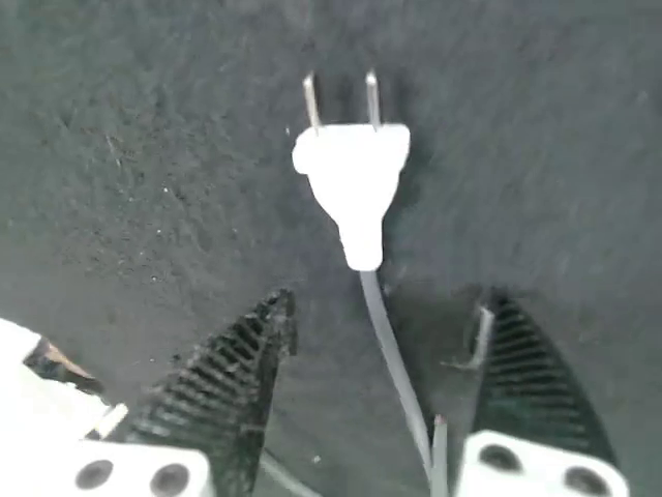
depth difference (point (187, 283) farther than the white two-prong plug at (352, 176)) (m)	0.052
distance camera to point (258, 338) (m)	0.109
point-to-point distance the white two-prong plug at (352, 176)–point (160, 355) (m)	0.124
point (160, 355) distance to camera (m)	0.189
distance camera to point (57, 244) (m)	0.166
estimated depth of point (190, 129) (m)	0.124
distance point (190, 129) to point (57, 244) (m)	0.078
